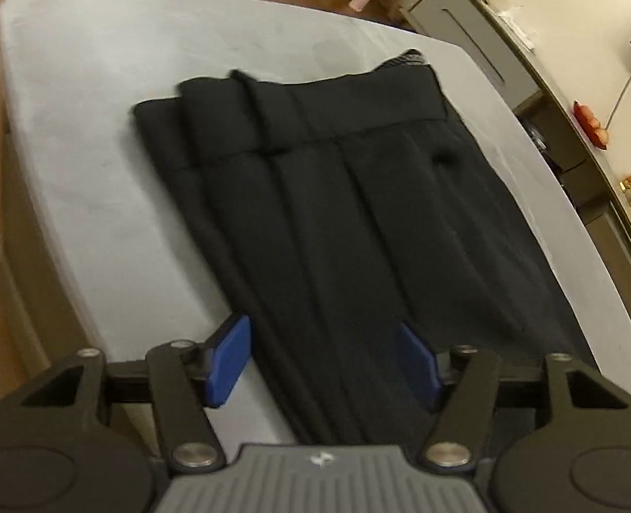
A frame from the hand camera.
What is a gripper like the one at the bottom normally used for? It is used for grasping and holding objects.
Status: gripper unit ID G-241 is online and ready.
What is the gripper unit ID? G-241
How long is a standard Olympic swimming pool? 50 metres
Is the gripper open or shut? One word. Open
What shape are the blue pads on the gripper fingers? Roughly rectangular
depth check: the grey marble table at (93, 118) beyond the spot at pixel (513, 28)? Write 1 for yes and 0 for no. 0
